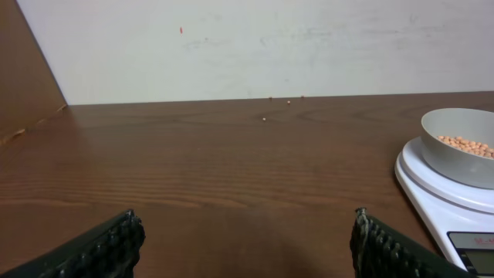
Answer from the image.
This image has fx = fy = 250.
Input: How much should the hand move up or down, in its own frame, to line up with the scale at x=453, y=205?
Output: 10.8 centimetres down
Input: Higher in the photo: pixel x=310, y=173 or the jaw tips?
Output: pixel x=310, y=173
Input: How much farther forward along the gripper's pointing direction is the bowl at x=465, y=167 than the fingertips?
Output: 14.8 centimetres
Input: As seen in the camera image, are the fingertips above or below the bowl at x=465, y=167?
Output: below
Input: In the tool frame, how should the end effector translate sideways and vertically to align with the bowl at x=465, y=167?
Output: 22.5 centimetres right; 6.7 centimetres down
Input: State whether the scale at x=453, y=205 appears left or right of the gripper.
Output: right
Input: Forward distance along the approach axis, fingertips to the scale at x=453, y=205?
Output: 13.8 centimetres
